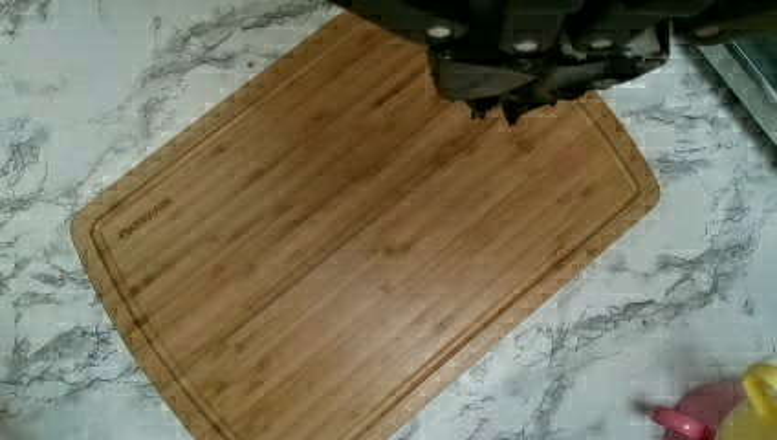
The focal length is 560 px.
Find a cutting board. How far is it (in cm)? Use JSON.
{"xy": [367, 239], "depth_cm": 45.4}
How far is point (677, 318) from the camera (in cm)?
46.6
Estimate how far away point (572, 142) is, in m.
0.471
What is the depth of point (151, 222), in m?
0.461
